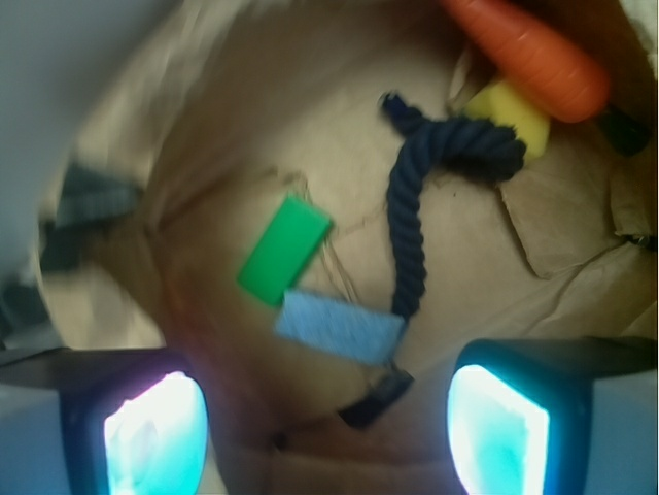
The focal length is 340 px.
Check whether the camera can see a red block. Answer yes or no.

no

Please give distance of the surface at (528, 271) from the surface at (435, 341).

6.9 cm

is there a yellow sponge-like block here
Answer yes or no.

yes

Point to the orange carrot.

(535, 52)

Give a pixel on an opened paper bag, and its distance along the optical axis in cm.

(206, 124), 17.7 cm

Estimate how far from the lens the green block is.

19.0 cm

